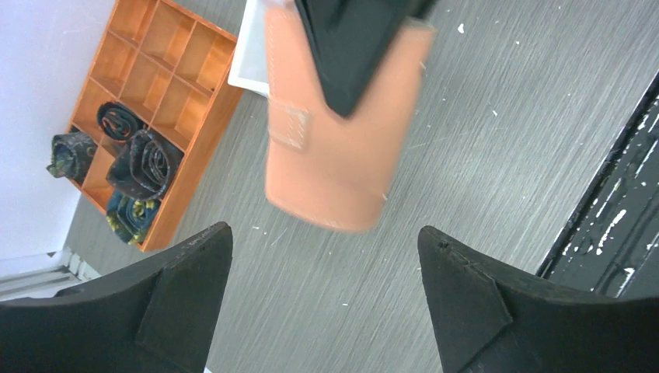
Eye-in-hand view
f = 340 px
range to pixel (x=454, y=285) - 105 mm.
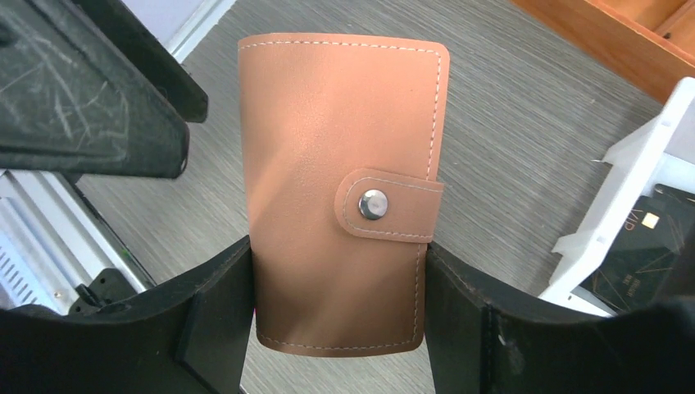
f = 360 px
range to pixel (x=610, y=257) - 283 mm.
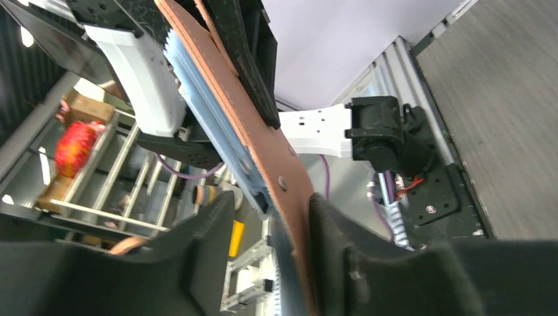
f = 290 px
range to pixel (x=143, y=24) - 142 mm.
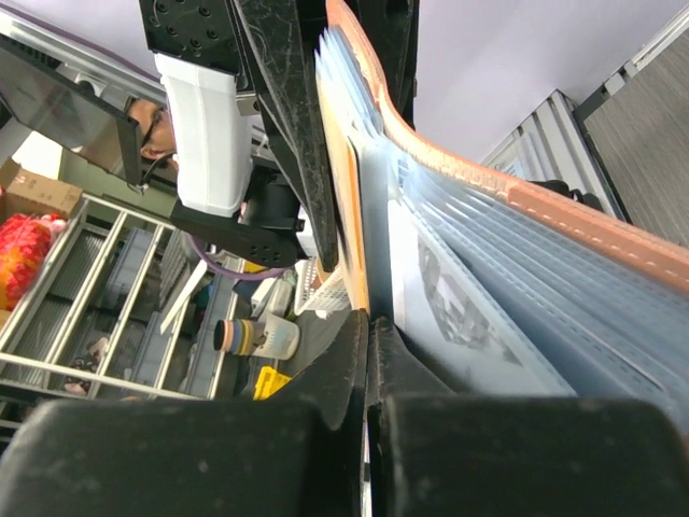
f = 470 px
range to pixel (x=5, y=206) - 3716 mm.
